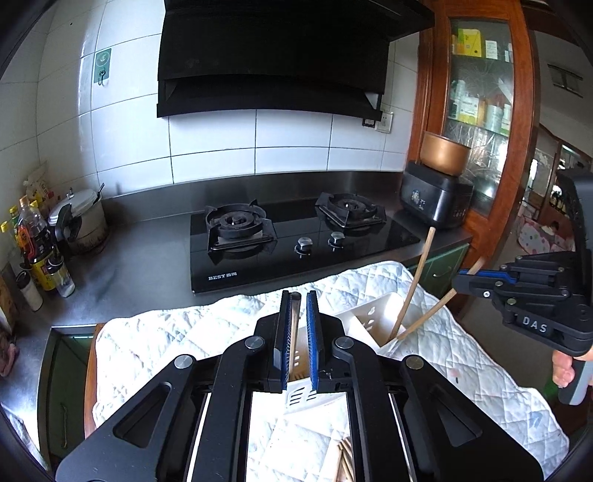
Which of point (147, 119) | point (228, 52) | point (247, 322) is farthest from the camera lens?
point (147, 119)

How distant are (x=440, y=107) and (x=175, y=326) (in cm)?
140.3

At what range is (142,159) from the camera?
26.56 inches

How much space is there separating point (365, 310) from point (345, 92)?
2.840 feet

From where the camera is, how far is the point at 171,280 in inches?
20.07

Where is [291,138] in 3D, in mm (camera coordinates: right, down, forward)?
(-32, -415, 878)

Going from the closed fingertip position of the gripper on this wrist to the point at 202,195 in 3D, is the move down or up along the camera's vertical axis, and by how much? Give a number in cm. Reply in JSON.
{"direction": "up", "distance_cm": 20.7}

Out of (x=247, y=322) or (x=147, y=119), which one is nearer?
(x=247, y=322)

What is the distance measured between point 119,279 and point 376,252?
2.512 ft

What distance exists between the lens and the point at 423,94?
92.0 cm

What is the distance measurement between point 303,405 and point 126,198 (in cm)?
88.5

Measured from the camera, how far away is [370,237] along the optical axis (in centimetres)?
75.6

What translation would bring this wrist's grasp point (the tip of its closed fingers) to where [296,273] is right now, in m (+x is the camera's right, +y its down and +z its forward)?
(-0.006, 0.051, 0.448)

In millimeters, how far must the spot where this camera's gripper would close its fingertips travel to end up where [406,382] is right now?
84

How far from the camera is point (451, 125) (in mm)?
890

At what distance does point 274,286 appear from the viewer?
53.3cm

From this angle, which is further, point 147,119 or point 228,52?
point 147,119

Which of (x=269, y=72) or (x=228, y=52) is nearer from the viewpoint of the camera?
(x=228, y=52)

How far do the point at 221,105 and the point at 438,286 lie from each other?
116.1 cm

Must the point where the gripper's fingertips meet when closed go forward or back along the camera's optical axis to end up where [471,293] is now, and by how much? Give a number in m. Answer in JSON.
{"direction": "forward", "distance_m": 0.021}

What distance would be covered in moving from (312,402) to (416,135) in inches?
51.30

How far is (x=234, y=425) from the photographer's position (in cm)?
3.9

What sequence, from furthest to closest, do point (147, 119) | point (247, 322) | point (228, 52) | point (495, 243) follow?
point (495, 243), point (147, 119), point (228, 52), point (247, 322)

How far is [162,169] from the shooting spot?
28.79 inches

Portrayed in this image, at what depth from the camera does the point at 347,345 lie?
0.072 m

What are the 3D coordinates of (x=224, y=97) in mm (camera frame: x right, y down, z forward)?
(-253, -481, 636)

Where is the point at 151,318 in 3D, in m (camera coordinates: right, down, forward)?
(-0.298, 0.159, 0.371)
